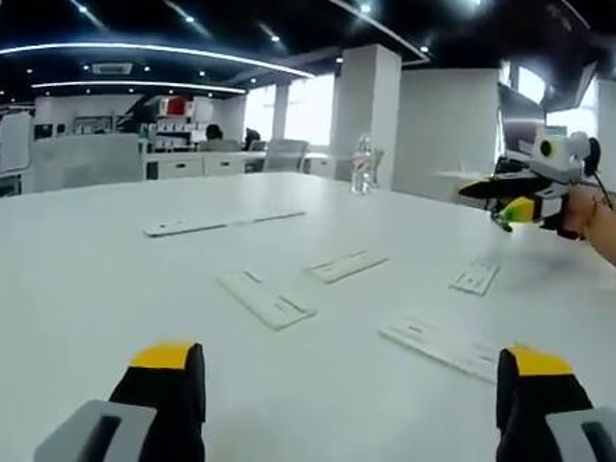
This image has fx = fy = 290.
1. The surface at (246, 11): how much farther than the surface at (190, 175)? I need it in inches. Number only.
35.0
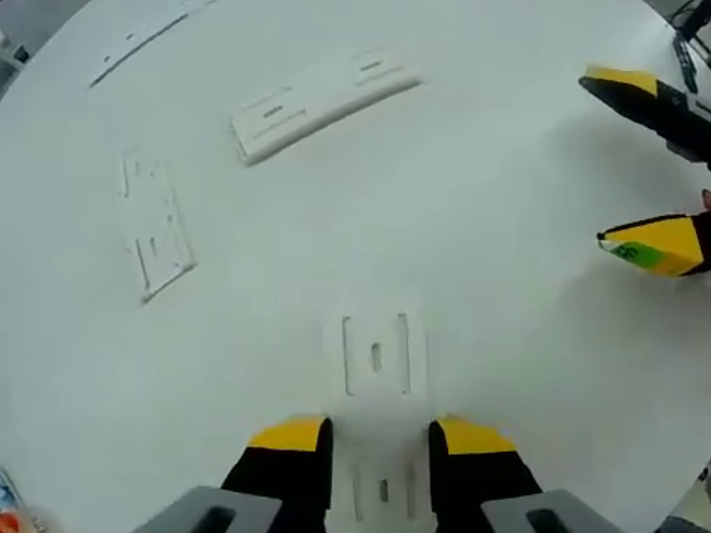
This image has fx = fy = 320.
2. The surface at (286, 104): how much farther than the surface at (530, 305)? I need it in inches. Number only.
1.4
